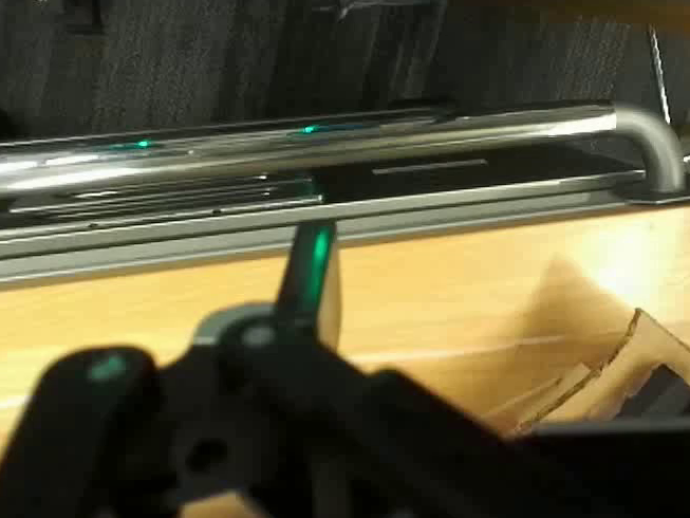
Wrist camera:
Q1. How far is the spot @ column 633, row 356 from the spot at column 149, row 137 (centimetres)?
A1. 29.6 cm

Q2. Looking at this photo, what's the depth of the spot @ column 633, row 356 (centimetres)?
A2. 41.7 cm

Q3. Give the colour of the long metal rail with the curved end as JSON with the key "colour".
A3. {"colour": "silver"}

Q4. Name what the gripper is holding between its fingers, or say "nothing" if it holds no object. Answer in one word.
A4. Nothing

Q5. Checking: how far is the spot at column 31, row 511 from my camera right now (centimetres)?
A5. 8.8 cm

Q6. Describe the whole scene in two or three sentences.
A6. A dark, blurry gripper reaches over a light wood-coloured surface towards a shiny metal rail that curves down at its right end. Torn brown cardboard is at the lower right, and a dark grey, carpet-like area lies beyond the rail. Small green glints show on the rail and the gripper.

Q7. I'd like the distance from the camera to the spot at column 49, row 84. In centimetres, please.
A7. 121.5 cm

